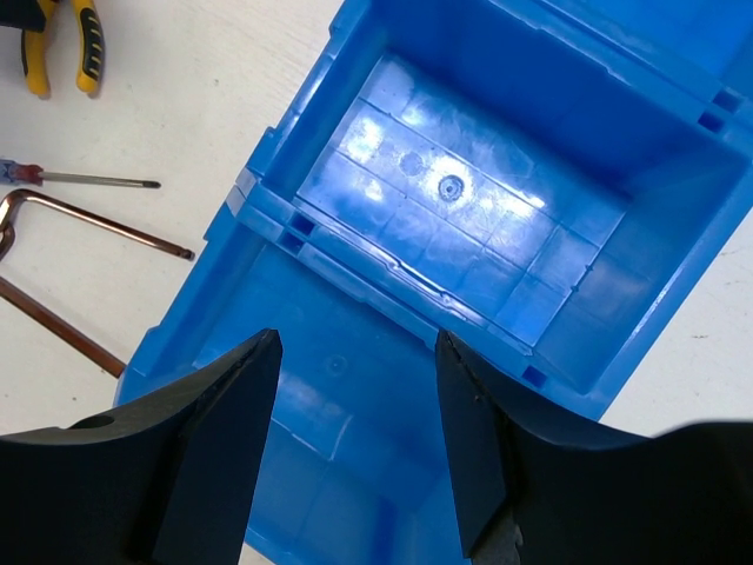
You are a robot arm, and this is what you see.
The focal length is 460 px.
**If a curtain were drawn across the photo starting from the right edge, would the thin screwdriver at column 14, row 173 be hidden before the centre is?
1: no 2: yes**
1

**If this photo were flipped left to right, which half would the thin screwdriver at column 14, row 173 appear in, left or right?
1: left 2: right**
2

